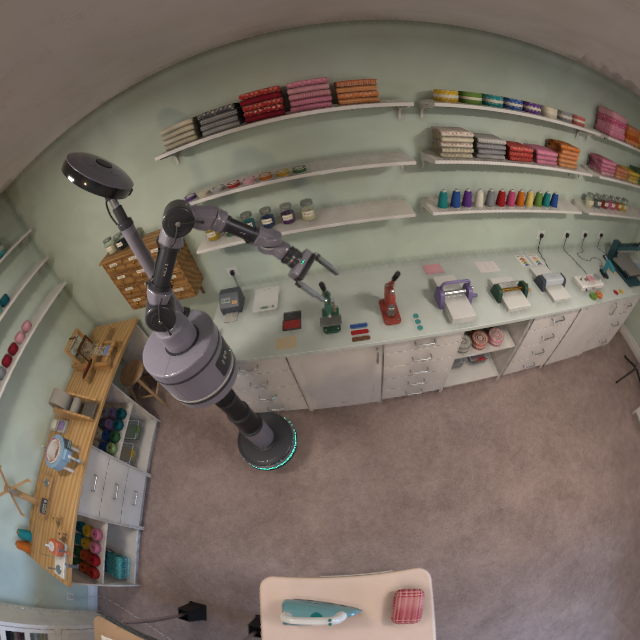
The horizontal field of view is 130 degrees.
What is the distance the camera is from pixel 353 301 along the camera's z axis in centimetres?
168.5

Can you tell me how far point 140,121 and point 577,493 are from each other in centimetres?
380.9

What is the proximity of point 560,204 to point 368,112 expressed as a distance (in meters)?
1.466

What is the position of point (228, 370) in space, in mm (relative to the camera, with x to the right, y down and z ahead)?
(-373, 206, 1094)

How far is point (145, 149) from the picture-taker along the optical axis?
1175 mm

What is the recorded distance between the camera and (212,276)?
6.217ft

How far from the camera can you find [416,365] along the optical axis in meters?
1.727

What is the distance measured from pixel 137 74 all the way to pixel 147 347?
1.281 m

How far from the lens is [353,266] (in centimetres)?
189.7

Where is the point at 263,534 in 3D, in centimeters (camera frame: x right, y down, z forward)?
(-39.6, 150.4, 154.5)

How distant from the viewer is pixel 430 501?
5.041 ft

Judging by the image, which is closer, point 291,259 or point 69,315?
point 291,259

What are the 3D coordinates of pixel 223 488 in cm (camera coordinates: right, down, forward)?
(-74.3, 129.8, 181.0)

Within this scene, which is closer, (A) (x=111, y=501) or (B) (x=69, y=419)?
(A) (x=111, y=501)

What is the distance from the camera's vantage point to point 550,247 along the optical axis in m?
1.746

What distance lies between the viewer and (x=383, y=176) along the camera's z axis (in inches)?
56.13

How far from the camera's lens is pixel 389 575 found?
0.697m

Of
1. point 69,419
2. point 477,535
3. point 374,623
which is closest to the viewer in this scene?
point 374,623

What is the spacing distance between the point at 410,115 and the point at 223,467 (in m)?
2.682

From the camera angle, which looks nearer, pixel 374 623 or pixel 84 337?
pixel 374 623

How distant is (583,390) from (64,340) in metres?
4.696

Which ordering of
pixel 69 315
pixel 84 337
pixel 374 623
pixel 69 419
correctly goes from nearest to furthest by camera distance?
pixel 374 623 → pixel 69 419 → pixel 84 337 → pixel 69 315

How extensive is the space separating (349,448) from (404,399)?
0.585 m
